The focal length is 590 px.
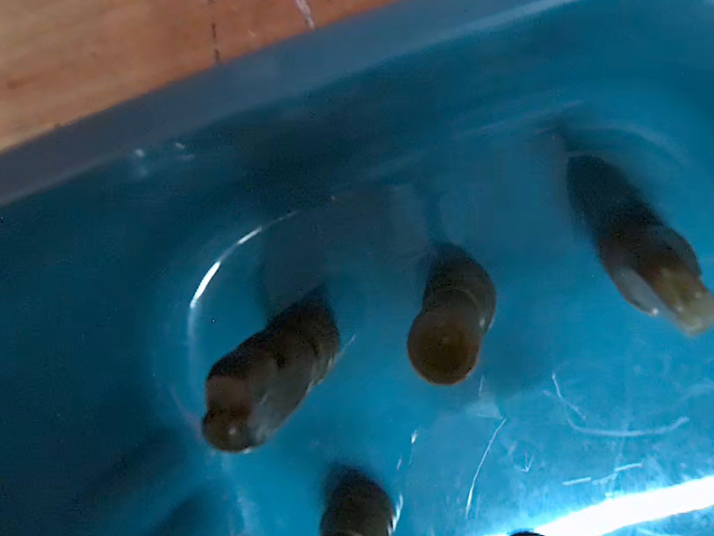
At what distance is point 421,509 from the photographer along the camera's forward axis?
147mm

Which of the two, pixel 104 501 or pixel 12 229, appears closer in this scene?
pixel 12 229

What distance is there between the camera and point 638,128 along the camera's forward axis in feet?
0.372

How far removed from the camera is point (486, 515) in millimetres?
143

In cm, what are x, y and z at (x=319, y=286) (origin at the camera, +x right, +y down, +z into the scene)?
(-0.7, 0.4, 14.1)

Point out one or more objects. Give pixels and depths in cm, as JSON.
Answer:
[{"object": "storage box", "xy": [290, 71], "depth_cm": 7.0}]

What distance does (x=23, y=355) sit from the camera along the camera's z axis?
116mm

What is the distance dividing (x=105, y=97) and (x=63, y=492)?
77mm

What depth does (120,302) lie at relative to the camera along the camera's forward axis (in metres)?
0.138

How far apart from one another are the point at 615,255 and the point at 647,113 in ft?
0.094

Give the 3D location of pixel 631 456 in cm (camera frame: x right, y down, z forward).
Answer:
(6.4, 4.2, 13.0)

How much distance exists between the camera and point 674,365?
0.122 meters

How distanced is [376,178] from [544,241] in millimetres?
39

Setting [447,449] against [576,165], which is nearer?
[576,165]

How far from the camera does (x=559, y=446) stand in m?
0.134

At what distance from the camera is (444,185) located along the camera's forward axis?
0.420 ft

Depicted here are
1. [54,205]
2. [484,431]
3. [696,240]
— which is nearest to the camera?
[54,205]

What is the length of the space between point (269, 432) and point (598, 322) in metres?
0.071
